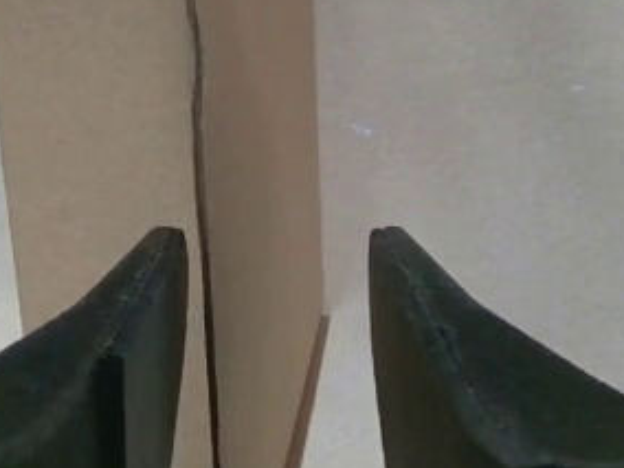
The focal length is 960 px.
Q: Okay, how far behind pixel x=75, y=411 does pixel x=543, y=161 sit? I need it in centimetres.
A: 18.6 cm.
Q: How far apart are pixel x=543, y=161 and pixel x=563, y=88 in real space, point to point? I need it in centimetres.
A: 2.1 cm.
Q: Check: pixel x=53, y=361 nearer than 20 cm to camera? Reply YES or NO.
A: YES.
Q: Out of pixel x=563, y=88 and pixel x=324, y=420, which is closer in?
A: Pixel x=563, y=88.
